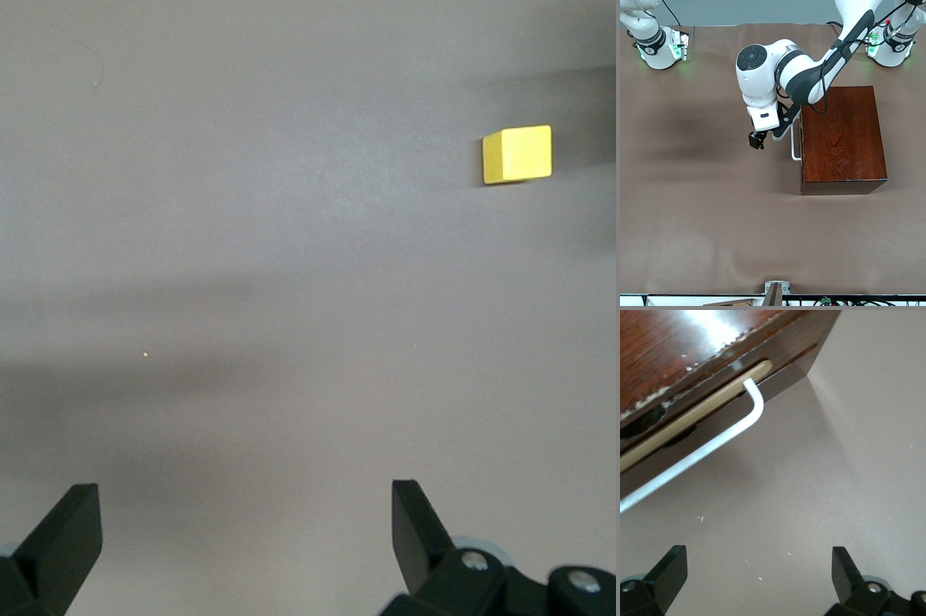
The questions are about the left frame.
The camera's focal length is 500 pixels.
<question>In the real world, how wide is the block at x=516, y=154, in millimeters? Just the number.</question>
<answer>68</answer>
<question>depth from camera for the block at x=516, y=154
I need it in millimeters. Just the number.</question>
<answer>493</answer>
